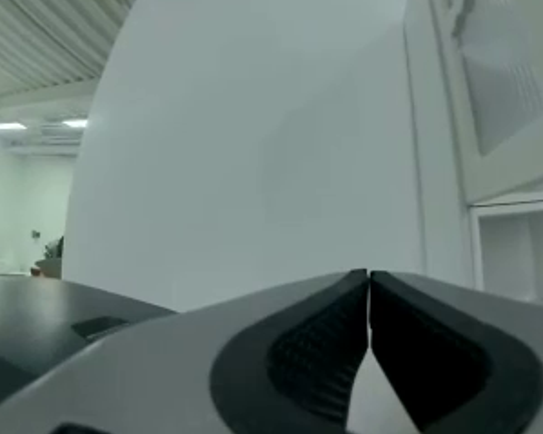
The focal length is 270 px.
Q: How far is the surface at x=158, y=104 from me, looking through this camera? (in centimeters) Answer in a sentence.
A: The surface at x=158, y=104 appears at a camera distance of 87.7 centimeters.
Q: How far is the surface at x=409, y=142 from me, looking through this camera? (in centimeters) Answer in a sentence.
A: The surface at x=409, y=142 appears at a camera distance of 64.4 centimeters.
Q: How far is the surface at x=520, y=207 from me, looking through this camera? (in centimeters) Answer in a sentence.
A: The surface at x=520, y=207 appears at a camera distance of 35.1 centimeters.
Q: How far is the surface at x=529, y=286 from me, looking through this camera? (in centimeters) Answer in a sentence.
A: The surface at x=529, y=286 appears at a camera distance of 52.0 centimeters.
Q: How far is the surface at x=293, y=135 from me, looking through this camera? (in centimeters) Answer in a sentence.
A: The surface at x=293, y=135 appears at a camera distance of 73.5 centimeters.
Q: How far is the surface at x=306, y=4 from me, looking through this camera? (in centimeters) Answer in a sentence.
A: The surface at x=306, y=4 appears at a camera distance of 76.3 centimeters.
